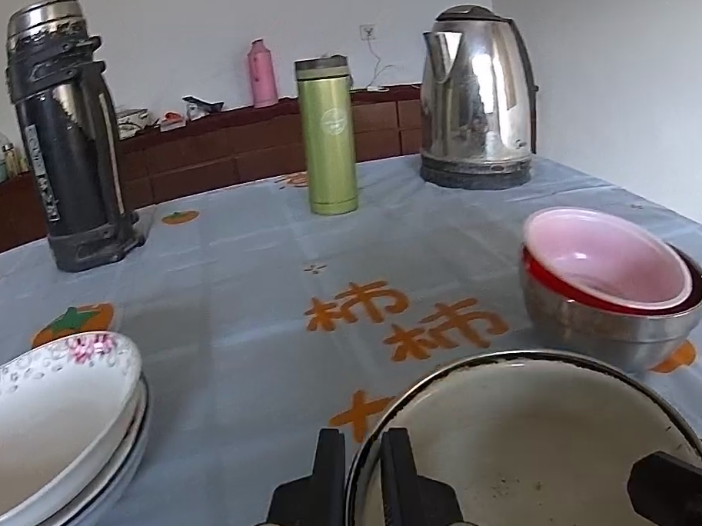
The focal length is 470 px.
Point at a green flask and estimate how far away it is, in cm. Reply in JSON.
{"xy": [324, 84], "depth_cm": 47.4}
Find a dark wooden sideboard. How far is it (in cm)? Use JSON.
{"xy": [247, 143], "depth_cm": 206.9}
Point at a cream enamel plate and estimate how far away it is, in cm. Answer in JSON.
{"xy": [537, 437], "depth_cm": 14.6}
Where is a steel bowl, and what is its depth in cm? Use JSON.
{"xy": [623, 341], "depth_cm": 22.5}
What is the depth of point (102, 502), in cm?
18.3
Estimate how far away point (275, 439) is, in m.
0.252
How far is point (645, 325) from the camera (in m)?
0.215
